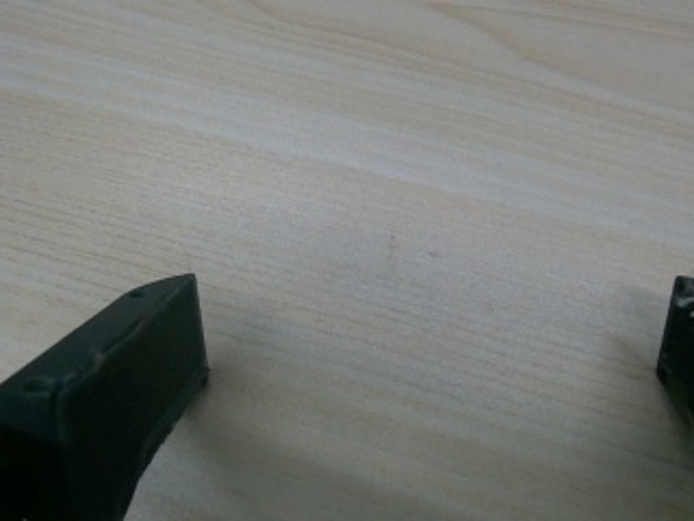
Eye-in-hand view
Judging by eye, the point at x=389, y=367 is 3.8 in from the camera.
The distance between the camera and the point at x=220, y=337 comes out to 4.1 in.
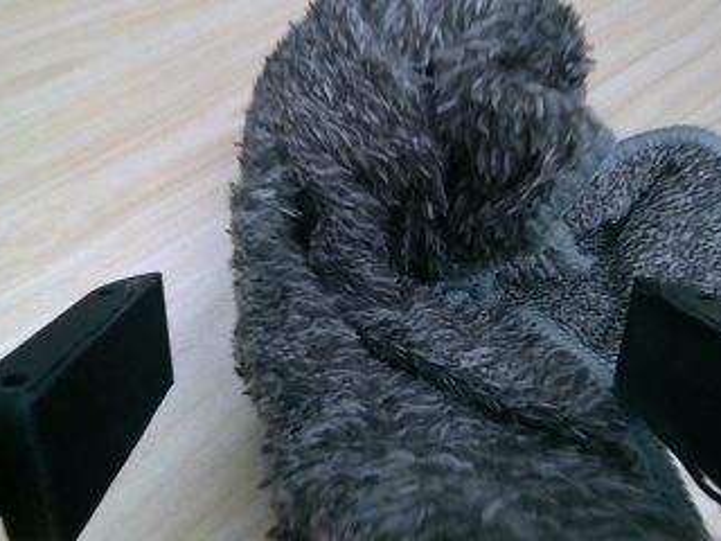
Judging by eye, the point at x=541, y=307 is 5.4 in from the camera.
The distance between the camera and the point at x=165, y=66 comes out to 7.2 in.
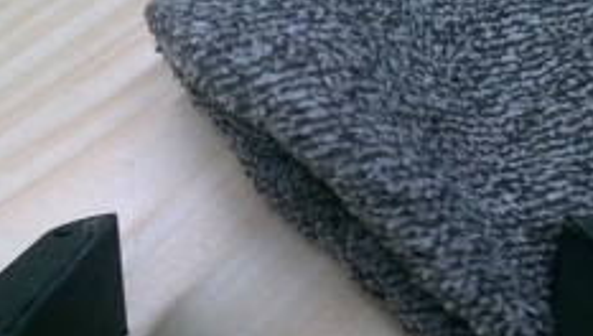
Judging by eye, the point at x=62, y=204 is 4.8 in from the camera.
The distance between the camera and the point at x=431, y=281 comes out to 3.3 in.
